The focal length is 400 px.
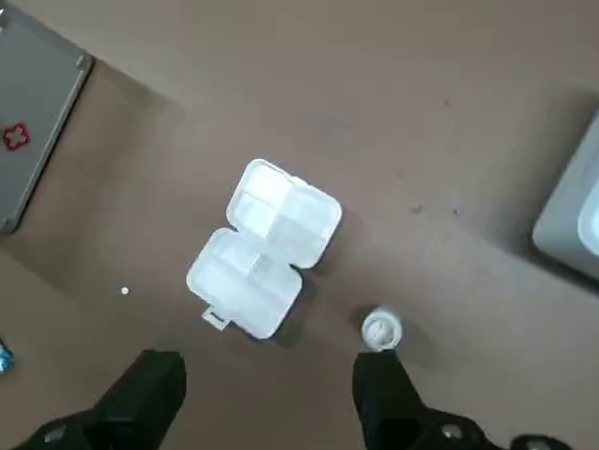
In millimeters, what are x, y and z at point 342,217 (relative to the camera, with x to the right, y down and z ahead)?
(42, -7, 398)

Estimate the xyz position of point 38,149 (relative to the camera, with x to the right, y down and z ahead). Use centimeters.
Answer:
(-31.3, -9.1, 47.8)

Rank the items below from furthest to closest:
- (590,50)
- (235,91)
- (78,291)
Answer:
(78,291) > (235,91) > (590,50)

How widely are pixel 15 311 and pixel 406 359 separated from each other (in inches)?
18.82

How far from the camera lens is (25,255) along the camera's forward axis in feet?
1.647

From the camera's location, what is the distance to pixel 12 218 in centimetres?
49.3

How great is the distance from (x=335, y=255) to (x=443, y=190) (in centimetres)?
11.8

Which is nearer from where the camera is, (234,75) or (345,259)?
(345,259)

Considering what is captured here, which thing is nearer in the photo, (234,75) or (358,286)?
(358,286)

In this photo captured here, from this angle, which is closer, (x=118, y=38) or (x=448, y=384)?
(x=448, y=384)

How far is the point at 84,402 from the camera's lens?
46.3 centimetres

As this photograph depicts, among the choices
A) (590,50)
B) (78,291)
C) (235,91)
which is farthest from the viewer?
(78,291)

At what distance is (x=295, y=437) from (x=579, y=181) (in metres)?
0.334

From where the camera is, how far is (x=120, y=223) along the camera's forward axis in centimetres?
46.7

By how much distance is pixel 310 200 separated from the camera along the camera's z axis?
38.4 cm

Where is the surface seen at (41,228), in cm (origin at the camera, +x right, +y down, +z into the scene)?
(-32.5, 0.4, 49.8)

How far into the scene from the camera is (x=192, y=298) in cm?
43.5

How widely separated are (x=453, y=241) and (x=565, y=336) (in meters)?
0.120

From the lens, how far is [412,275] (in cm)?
37.6

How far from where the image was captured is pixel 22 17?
1.296 ft

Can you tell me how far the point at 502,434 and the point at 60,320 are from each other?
49.2 cm

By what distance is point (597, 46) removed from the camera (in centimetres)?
35.0

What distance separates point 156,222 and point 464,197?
1.070 feet
